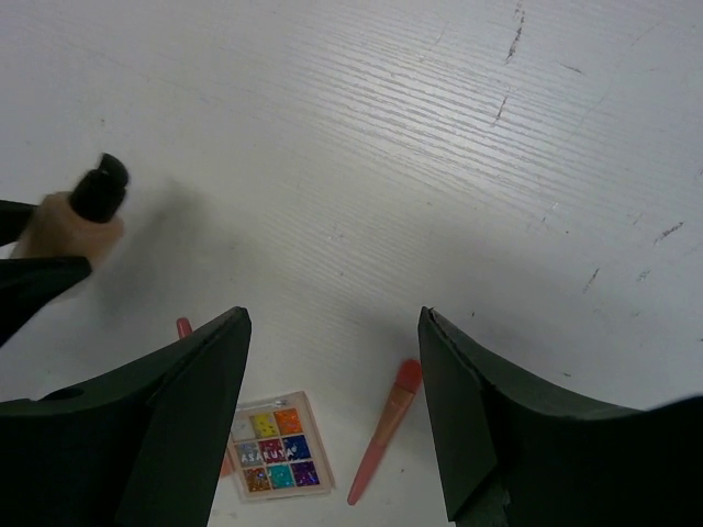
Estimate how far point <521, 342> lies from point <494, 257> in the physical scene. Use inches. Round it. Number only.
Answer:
2
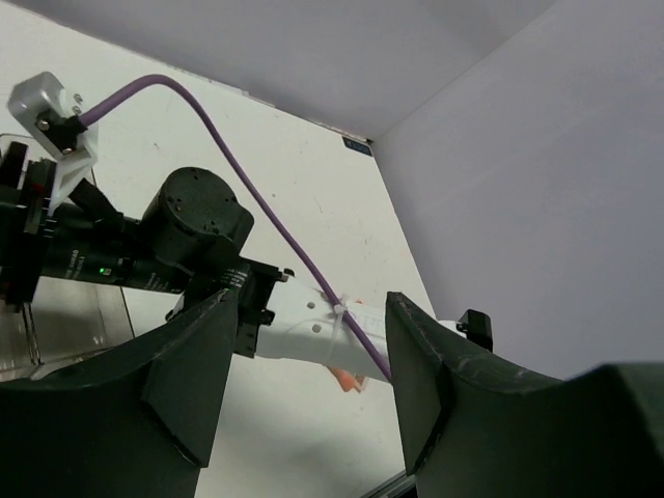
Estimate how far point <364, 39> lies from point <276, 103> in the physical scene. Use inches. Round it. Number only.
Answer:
8
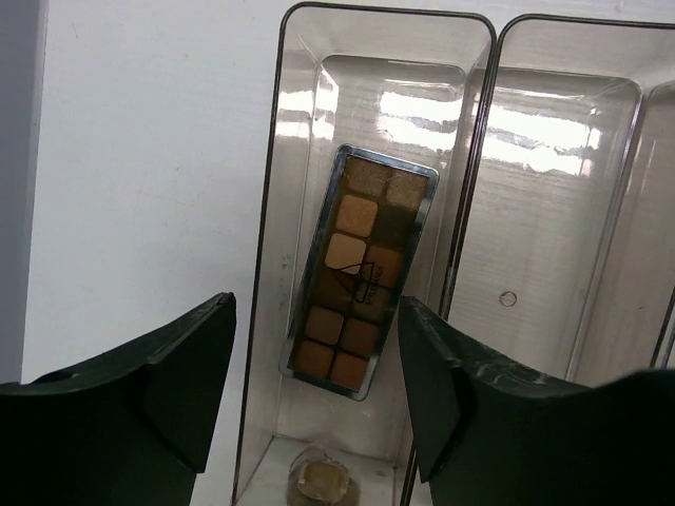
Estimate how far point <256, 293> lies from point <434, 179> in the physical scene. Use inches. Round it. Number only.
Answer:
4
